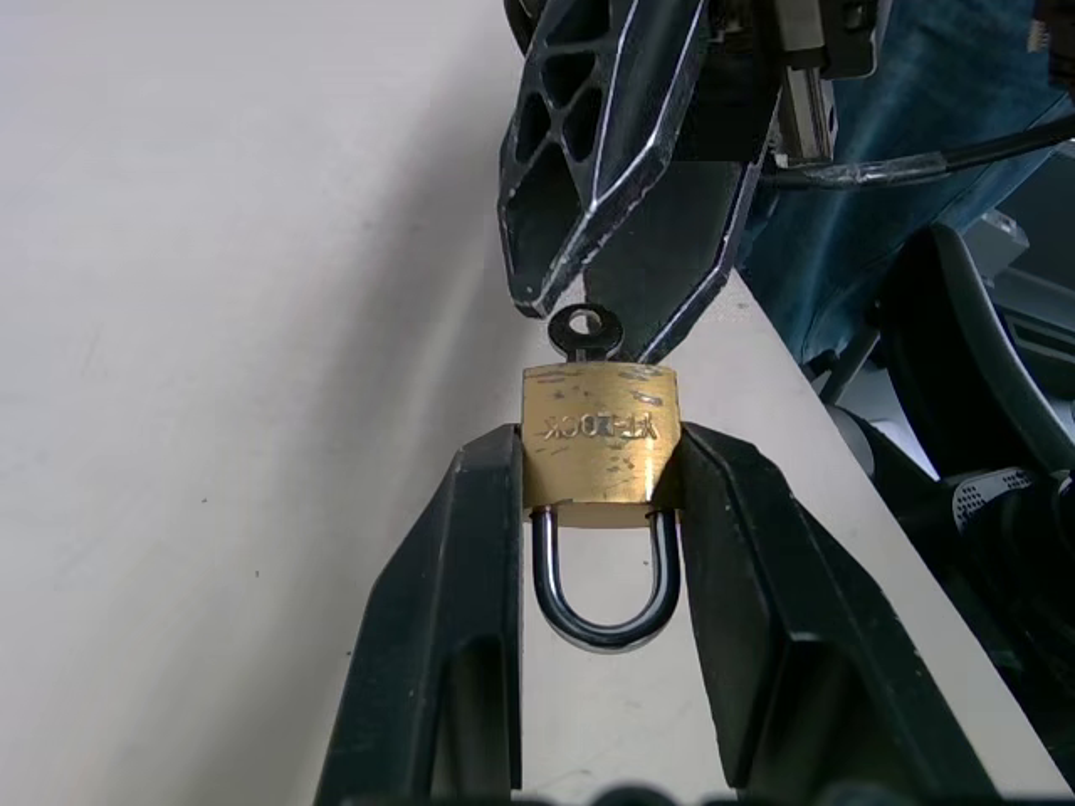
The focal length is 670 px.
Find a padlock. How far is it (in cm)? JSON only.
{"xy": [598, 429], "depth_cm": 9.2}
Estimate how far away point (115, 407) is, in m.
0.166
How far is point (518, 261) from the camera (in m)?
0.098
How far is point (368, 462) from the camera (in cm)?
17.9
